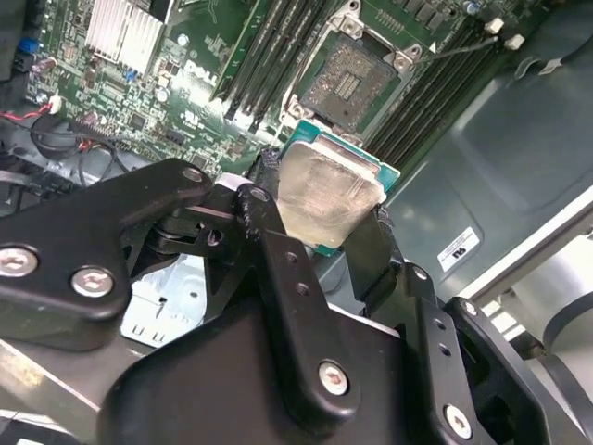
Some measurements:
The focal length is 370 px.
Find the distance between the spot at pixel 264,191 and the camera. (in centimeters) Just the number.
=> 11.7
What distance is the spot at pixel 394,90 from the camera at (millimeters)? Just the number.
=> 283
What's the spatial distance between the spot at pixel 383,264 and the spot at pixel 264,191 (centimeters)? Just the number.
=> 4.8
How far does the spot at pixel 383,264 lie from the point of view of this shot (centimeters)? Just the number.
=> 12.7
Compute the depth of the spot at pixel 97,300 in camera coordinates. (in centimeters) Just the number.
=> 5.8
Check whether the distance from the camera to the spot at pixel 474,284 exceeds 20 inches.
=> No.
